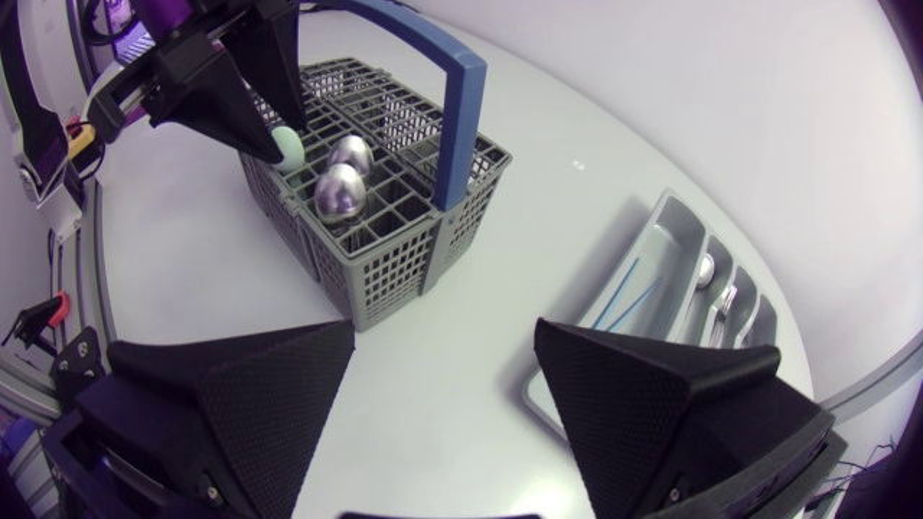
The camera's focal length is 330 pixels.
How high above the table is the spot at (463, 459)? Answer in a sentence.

Its height is 0.0cm.

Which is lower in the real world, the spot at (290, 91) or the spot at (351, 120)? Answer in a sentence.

It's the spot at (351, 120).

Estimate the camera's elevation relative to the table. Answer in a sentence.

The camera is at 26.3cm.

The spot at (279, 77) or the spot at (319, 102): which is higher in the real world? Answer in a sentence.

It's the spot at (279, 77).

